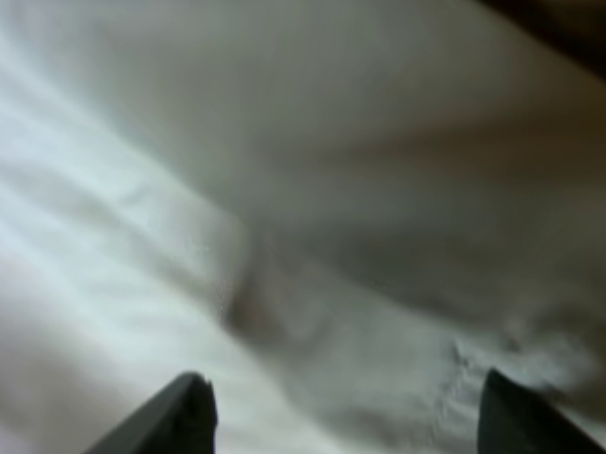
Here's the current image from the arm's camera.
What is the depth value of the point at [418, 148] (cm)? Roughly 8 centimetres from the viewpoint.
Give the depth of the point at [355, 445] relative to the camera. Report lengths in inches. 5 inches from the camera.
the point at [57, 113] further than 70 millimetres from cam Yes
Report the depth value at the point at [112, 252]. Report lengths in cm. It's about 12 centimetres away.
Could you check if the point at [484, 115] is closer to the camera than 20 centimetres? Yes
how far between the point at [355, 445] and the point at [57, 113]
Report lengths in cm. That's roughly 9 centimetres.
